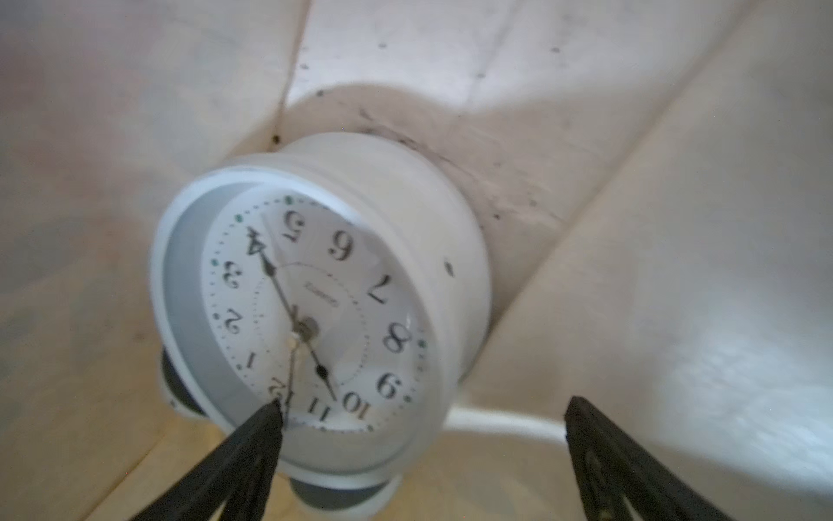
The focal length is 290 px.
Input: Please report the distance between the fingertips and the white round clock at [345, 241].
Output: 2.4 inches
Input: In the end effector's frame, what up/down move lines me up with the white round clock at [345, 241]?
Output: 2.0 inches up
